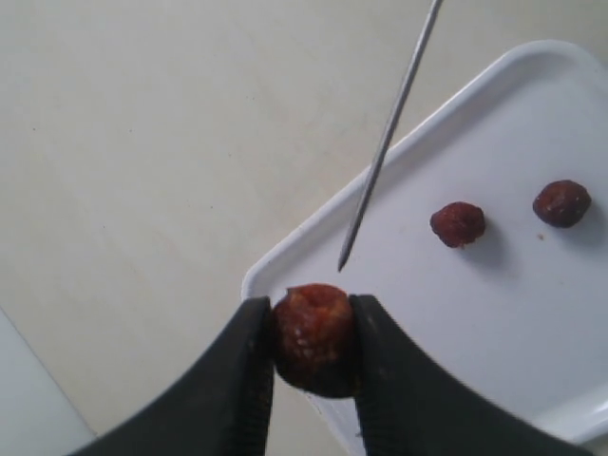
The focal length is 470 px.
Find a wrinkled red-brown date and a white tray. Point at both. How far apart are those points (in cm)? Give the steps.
Wrinkled red-brown date: pixel (313, 318), depth ≈ 10.2 cm
White tray: pixel (507, 309), depth ≈ 27.2 cm
Difference across the image ≈ 12.1 cm
Depth difference = 27.2 - 10.2 = 17.0 cm
Total distance = sqrt(difference across the image^2 + depth difference^2) = sqrt(12.1^2 + 17.0^2) = 20.9 cm
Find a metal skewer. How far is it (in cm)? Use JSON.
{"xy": [408, 80], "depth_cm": 27.7}
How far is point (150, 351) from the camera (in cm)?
39.1
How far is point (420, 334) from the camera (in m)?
0.29
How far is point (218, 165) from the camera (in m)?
0.34
